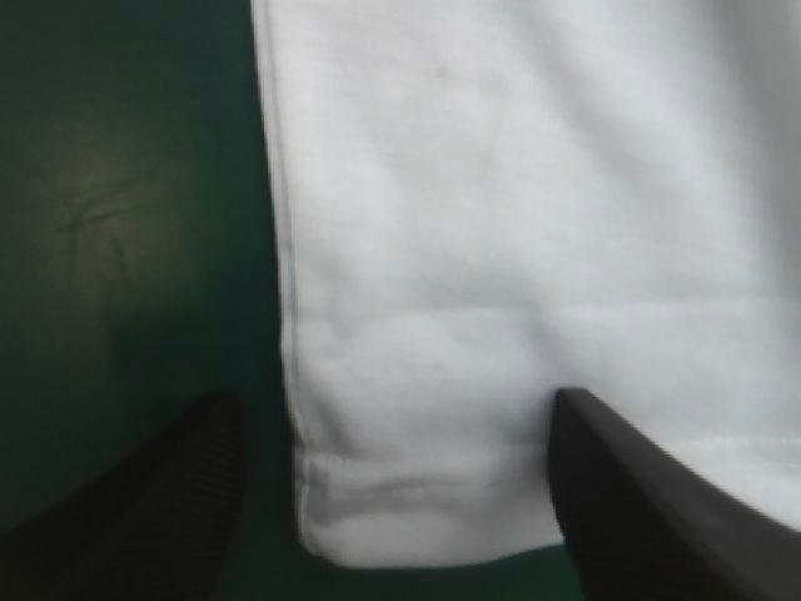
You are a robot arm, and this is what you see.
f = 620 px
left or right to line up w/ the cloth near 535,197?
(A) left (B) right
(B) right

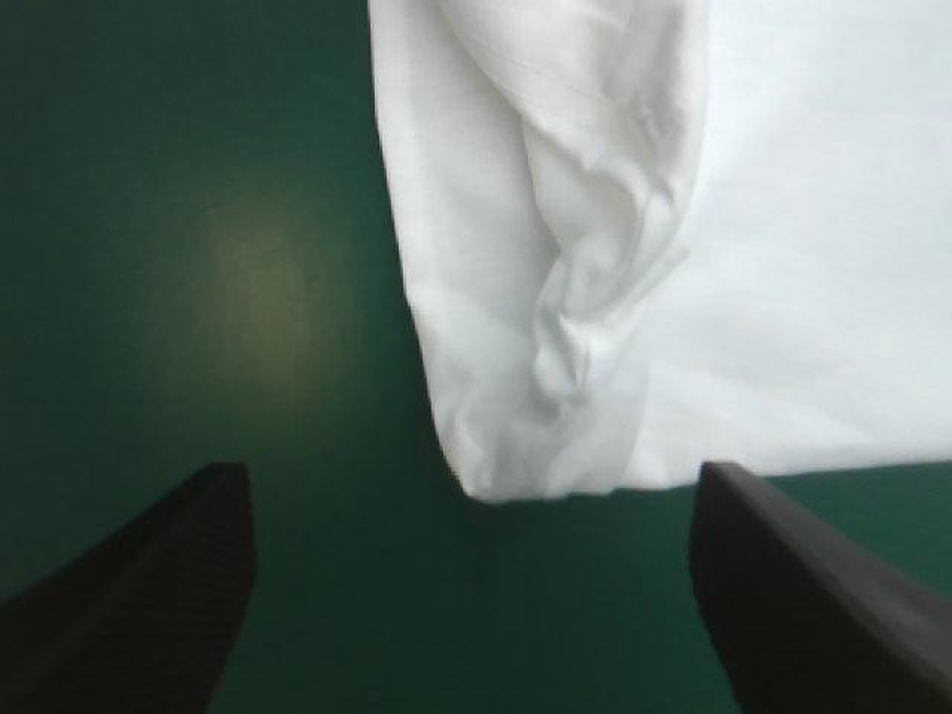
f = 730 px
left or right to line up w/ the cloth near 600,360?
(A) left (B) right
(B) right

